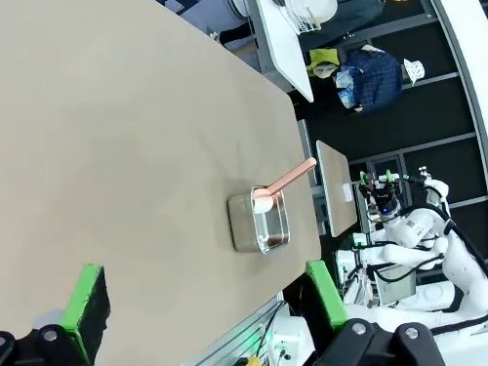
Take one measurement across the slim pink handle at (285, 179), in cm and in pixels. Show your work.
Real size ≈ 10.8 cm
Endpoints: (269, 191), (315, 160)
Size in the image = √((315 - 269)² + (191 - 160)²) = 55 px
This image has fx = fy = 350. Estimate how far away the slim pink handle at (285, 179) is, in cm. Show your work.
Distance = focal length × real size / size in the image = 350 × 10.8 / 55 = 68.7 cm
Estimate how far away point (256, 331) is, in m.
0.97
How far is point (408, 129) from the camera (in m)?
3.81
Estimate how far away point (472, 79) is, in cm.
303.9
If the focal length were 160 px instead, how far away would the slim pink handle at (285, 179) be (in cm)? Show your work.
Distance = focal length × real size / size in the image = 160 × 10.8 / 55 = 31.4 cm
